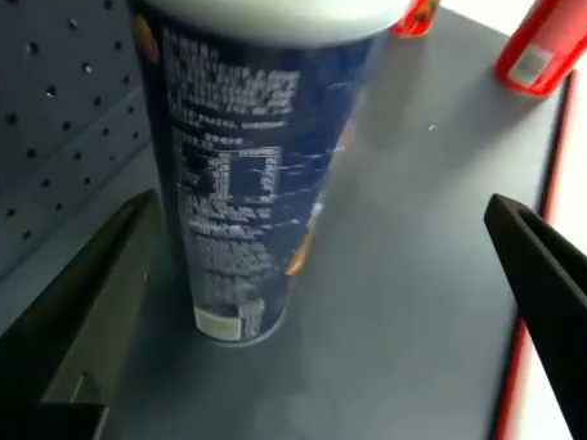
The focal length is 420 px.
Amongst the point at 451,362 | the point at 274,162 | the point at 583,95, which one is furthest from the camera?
the point at 583,95

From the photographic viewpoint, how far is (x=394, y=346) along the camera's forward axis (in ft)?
0.86

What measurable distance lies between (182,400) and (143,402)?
20mm

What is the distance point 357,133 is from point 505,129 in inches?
5.80

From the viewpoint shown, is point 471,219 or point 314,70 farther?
point 471,219

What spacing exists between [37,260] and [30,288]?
18mm

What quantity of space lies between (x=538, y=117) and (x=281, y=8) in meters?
0.42

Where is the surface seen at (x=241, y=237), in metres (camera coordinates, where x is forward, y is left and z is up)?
(0.148, 0.018, -0.006)

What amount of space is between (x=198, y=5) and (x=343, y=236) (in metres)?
0.24

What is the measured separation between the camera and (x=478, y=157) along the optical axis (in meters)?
0.37

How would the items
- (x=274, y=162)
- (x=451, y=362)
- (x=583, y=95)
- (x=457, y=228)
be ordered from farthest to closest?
(x=583, y=95), (x=457, y=228), (x=451, y=362), (x=274, y=162)

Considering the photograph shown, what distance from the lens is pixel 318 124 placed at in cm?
11.3

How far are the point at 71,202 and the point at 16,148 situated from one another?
6.0cm

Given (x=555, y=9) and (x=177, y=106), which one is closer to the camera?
(x=177, y=106)

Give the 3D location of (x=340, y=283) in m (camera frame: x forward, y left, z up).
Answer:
(0.284, -0.031, -0.043)

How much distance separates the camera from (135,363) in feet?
0.78

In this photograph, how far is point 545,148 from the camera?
0.39 metres

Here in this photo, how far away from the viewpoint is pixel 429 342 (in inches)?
10.52

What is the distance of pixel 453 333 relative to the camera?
273 millimetres

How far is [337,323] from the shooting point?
0.27 meters

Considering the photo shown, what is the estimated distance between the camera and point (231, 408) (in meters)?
0.23

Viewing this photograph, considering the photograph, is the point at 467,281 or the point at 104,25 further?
the point at 467,281

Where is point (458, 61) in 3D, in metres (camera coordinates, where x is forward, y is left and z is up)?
(0.458, -0.177, 0.170)
